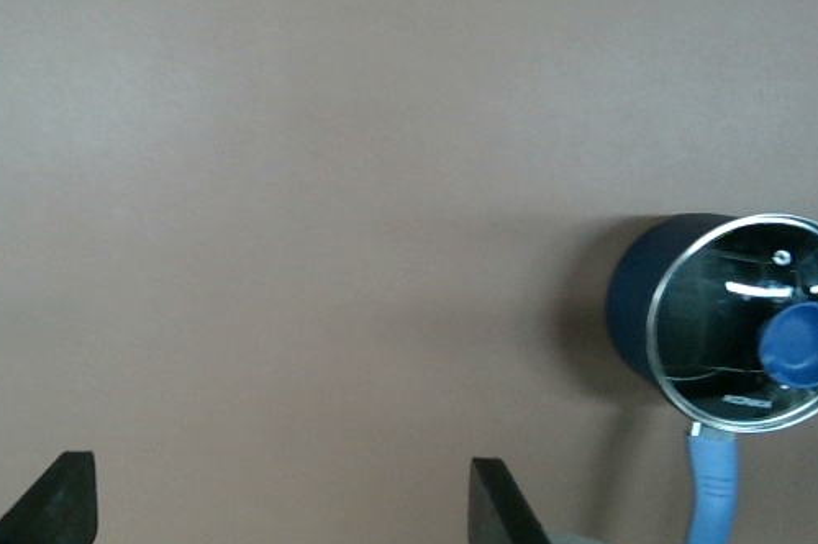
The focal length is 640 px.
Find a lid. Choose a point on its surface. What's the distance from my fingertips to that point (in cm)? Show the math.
Where the fingertips would meet: pixel (283, 492), depth ≈ 16.4 cm
Lid: pixel (756, 269), depth ≈ 50.9 cm
Forward = object depth − fingertip depth = 50.9 − 16.4 = 34.5 cm
Right of the fingertips ≈ 36.0 cm
Down from the fingertips ≈ -4.9 cm
Distance = √(forward² + right² + down²) = √(34.5² + 36.0² + (-4.9)²) = 50.1 cm
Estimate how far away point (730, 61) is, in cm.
53.3
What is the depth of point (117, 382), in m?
0.571
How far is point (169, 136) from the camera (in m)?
0.539
